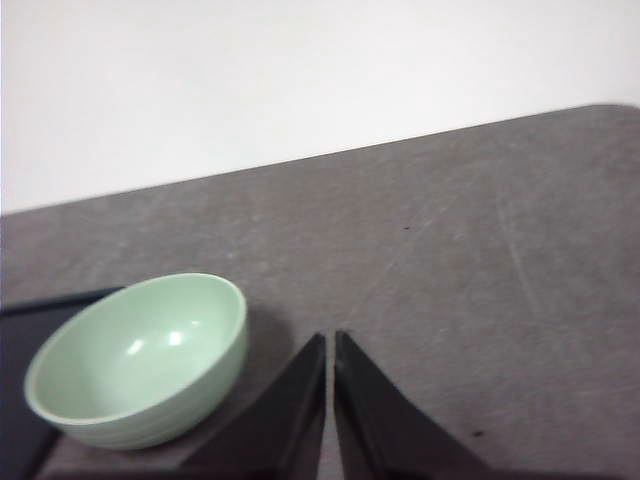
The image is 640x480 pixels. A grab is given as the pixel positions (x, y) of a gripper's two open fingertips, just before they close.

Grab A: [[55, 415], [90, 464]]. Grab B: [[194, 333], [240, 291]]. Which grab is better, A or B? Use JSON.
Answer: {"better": "B", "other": "too_narrow"}

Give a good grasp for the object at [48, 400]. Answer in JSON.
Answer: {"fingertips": [[20, 455], [106, 388]]}

